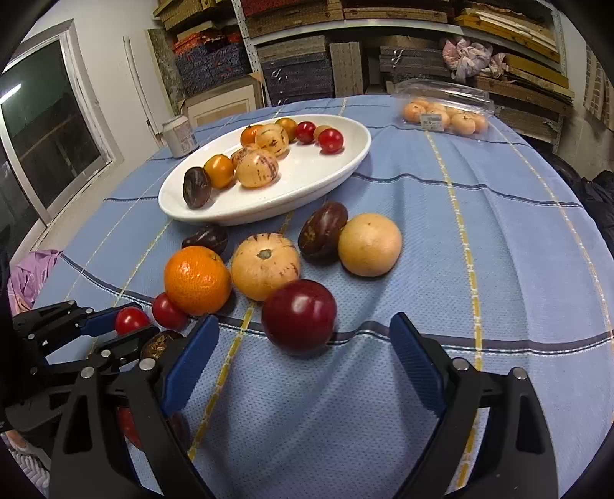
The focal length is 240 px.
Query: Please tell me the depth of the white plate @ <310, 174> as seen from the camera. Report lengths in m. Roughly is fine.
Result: 0.24
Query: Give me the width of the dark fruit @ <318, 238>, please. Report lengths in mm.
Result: 24
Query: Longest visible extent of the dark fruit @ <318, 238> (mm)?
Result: 41
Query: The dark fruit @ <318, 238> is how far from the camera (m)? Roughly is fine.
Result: 0.15
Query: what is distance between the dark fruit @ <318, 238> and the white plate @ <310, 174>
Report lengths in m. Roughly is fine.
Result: 0.12
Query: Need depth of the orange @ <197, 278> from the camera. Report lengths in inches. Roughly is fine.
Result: 5
